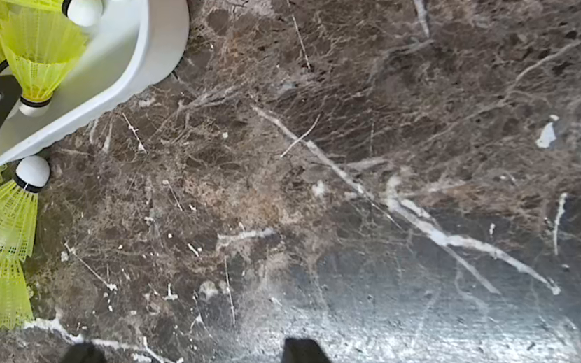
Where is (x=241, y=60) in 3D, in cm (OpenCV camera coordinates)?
(-3.2, -7.3, 29.4)

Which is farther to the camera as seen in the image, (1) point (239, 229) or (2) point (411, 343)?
(1) point (239, 229)

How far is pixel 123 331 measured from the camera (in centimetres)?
37.8

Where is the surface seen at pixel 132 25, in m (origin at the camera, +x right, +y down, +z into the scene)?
(-0.114, -0.105, 0.316)

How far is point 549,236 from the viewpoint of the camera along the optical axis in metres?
0.257

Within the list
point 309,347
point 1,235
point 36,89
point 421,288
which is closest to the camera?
point 309,347

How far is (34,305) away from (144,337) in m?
0.130

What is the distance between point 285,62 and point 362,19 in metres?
0.050

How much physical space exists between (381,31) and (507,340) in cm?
15.7

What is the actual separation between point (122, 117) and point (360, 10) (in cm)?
18.7

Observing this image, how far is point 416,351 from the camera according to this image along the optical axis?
29.3 cm

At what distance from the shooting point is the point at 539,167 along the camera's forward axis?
25.2 centimetres

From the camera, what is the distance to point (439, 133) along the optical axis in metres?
0.263

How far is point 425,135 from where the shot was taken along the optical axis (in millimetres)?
266

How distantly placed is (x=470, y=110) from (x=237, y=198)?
0.473 ft

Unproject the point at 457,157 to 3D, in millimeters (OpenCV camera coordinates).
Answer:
(81, -14, 263)

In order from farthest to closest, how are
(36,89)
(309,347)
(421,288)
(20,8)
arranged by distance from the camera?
1. (36,89)
2. (20,8)
3. (421,288)
4. (309,347)

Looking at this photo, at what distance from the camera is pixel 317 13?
0.271 meters

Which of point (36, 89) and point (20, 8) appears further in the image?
point (36, 89)

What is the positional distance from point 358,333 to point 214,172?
4.84 inches

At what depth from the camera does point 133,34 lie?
0.318m

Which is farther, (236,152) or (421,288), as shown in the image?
(236,152)

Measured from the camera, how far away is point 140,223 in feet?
1.154
